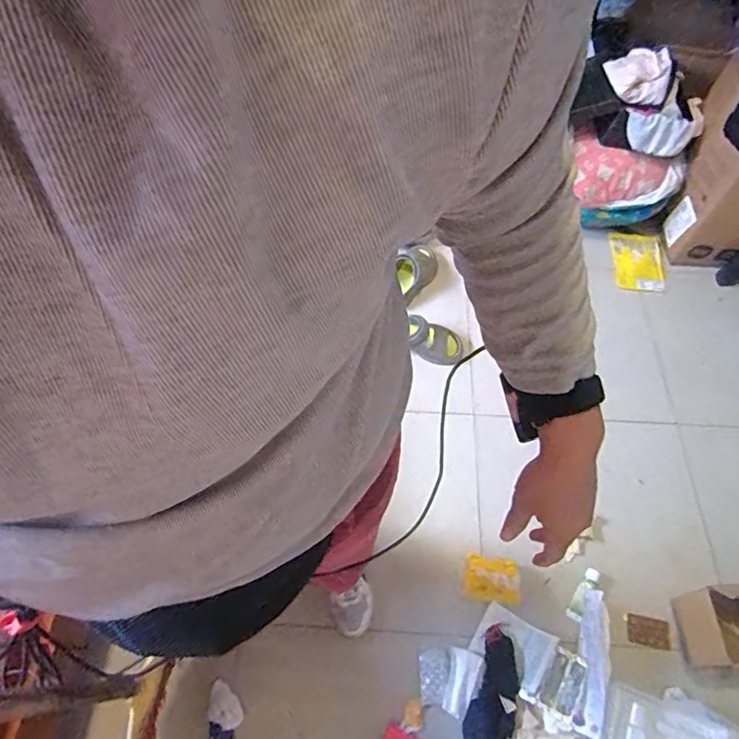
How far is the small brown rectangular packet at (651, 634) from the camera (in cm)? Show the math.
Edges: (625, 626), (670, 636)
Actual span ≈ 11.0 cm
Span in pixels = √((670 − 625)² + (636 − 626)²) = 46 px
Focal length ≈ 510 px
Depth = focal length × actual span / span in pixels = 510 × 11.0 / 46 = 122.0 cm
